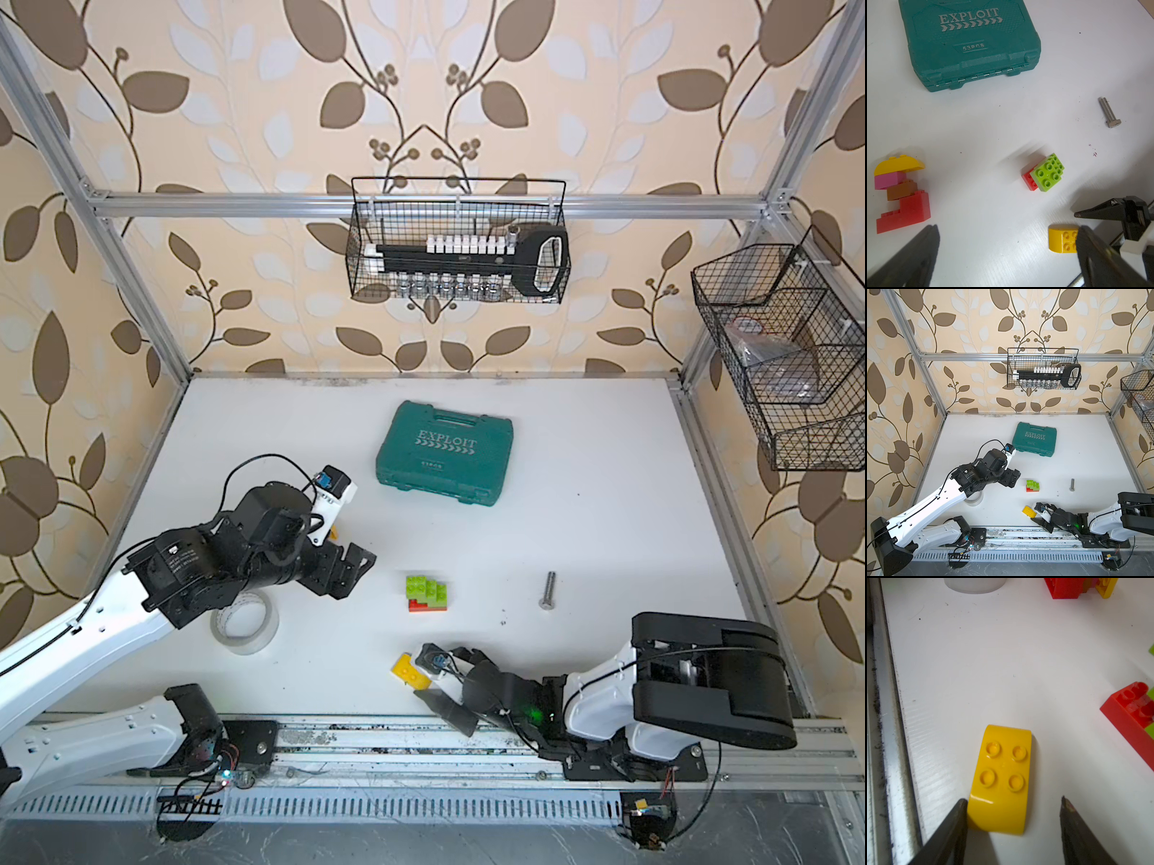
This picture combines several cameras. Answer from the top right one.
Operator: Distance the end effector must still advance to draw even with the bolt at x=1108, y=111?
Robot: 27.6 cm
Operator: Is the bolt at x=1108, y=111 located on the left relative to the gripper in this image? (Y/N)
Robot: N
